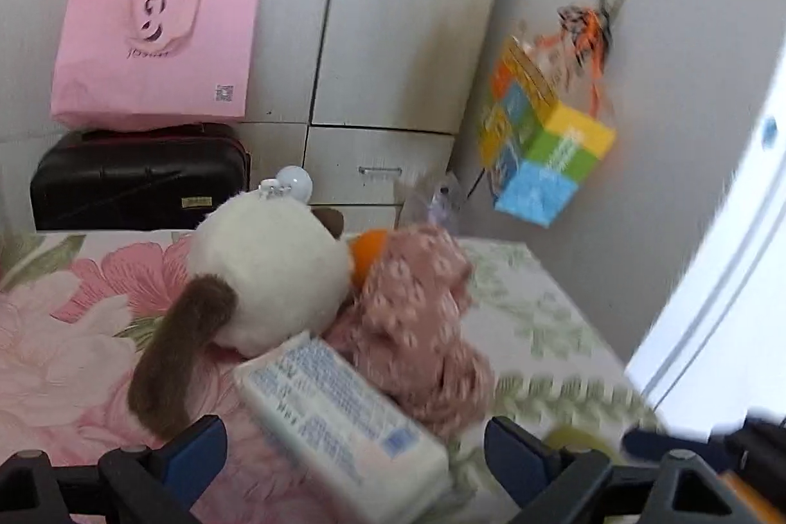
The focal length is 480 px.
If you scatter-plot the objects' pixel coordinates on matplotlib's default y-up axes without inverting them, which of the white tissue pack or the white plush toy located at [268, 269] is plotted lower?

The white plush toy

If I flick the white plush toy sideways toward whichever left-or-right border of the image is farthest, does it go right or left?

Right

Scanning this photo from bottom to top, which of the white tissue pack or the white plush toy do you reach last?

The white plush toy

